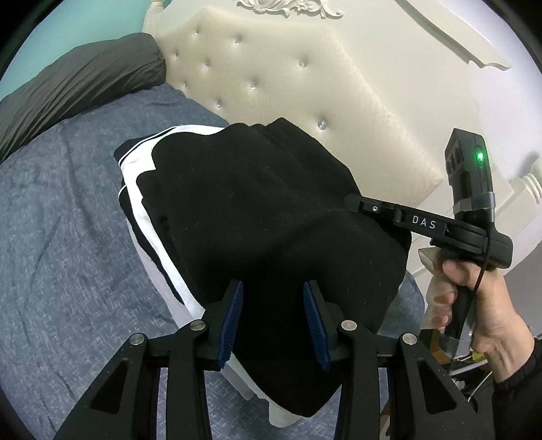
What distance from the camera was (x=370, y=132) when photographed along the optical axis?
318 millimetres

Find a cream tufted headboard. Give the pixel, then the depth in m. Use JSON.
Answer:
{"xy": [305, 85], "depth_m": 0.338}

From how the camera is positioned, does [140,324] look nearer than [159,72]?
Yes

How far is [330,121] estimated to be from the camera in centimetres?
35.3

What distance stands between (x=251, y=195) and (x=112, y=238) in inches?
10.89

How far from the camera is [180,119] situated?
466mm

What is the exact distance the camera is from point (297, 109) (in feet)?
1.24

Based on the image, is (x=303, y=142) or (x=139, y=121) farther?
(x=139, y=121)

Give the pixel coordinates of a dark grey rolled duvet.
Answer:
[78,85]

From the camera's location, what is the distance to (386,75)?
0.25 meters

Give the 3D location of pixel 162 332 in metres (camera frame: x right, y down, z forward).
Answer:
(-0.141, 0.132, 0.222)

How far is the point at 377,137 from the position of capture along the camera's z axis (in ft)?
1.03

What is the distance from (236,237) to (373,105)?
1.128ft

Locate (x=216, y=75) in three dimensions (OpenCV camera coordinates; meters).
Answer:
(-0.150, -0.423, 0.439)

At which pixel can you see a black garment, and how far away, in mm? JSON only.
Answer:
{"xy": [271, 203], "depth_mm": 149}

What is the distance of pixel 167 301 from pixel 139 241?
82 millimetres

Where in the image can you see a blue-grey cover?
(68, 254)

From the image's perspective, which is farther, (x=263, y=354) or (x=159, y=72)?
(x=159, y=72)

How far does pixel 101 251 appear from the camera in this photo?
0.25 metres

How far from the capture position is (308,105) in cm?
36.0

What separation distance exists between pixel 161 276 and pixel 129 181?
0.381 ft
